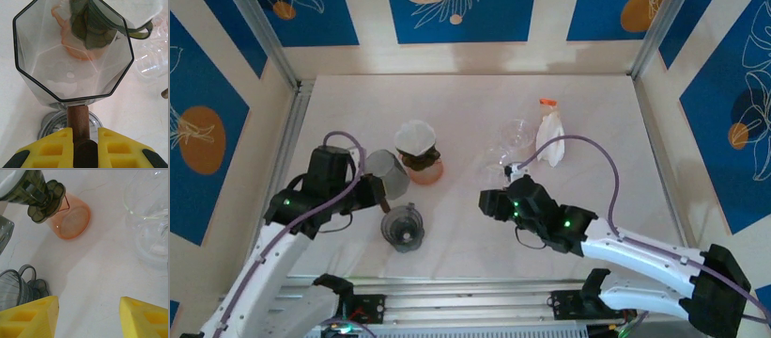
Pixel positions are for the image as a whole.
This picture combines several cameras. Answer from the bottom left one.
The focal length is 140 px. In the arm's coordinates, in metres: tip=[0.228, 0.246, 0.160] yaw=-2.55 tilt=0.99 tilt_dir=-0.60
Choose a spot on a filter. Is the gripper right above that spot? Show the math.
Filter: pixel (0, 184)
Spot straight below the gripper: (135, 310)
Offset right in the image ≈ -0.131 m
Offset up in the image ≈ 0.164 m
Image right, in the arm's axes = (cos(yaw), sin(yaw)) = (cos(-2.55), sin(-2.55)) = (-0.830, -0.558)
Image up, in the arm's axes = (-sin(yaw), cos(yaw)) = (0.558, -0.830)
Move = offset right × image right + offset up × image up = -0.131 × (-0.830, -0.558) + 0.164 × (0.558, -0.830) = (0.200, -0.063) m
Goal = tip + move = (0.228, 0.246) + (0.200, -0.063) = (0.428, 0.183) m
Distance to move = √(0.200² + (-0.063)²) = 0.210 m
Lined up (within 0.02 m)? 0.210 ≥ 0.02, so no
